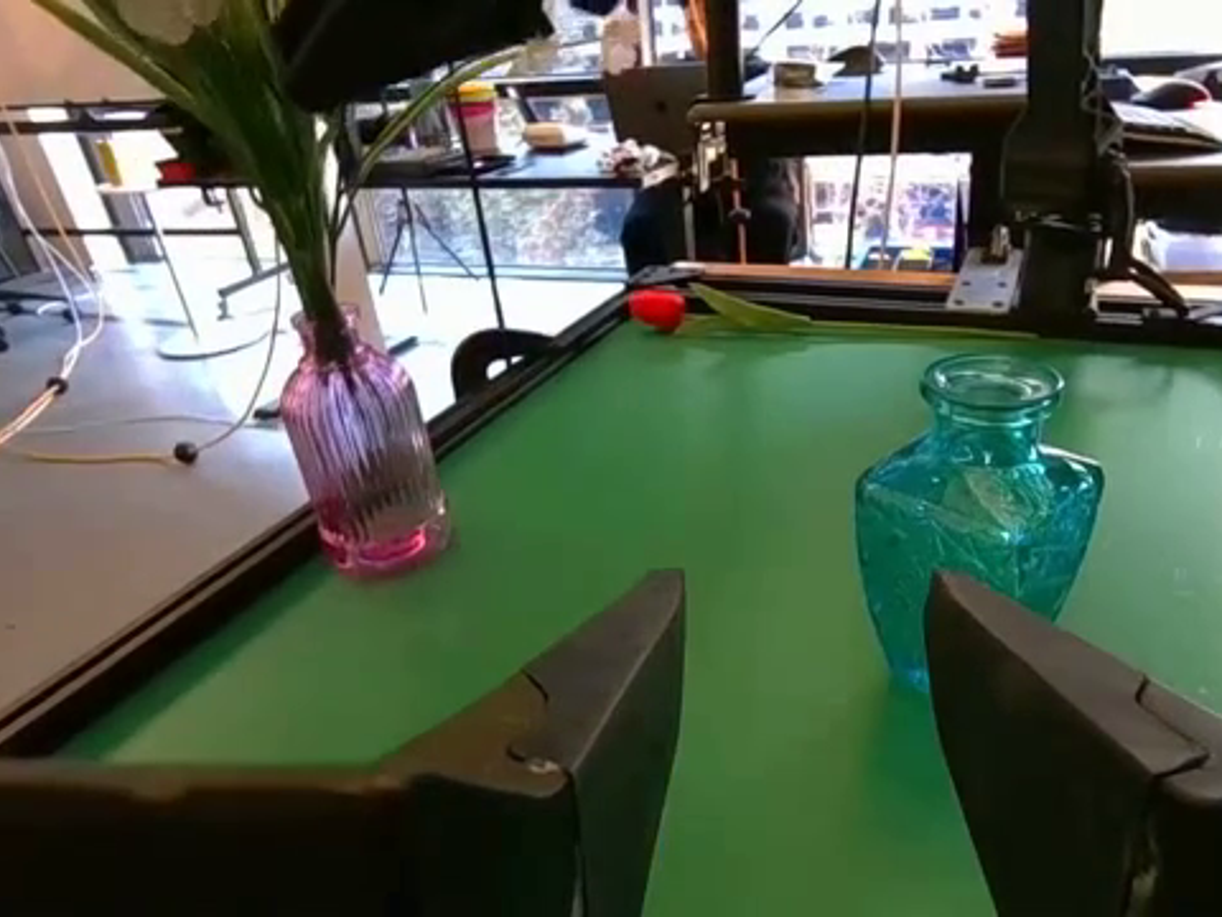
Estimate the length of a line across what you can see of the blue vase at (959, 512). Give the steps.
Physical size ~ 8.9 cm
Opposite edges: (858, 557), (1086, 456)
Size in pixels = sqrt((1086 - 858)**2 + (557 - 456)**2) = 249 px
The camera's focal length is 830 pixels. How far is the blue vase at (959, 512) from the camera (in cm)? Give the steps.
Distance from the camera = focal length * physical size / size in pixels = 830 * 8.9 / 249 = 29.7 cm
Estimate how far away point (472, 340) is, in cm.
62.7
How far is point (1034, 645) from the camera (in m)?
0.082
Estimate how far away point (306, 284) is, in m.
0.338
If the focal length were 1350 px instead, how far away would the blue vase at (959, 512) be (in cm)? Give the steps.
Distance from the camera = focal length * physical size / size in pixels = 1350 * 8.9 / 249 = 48.3 cm
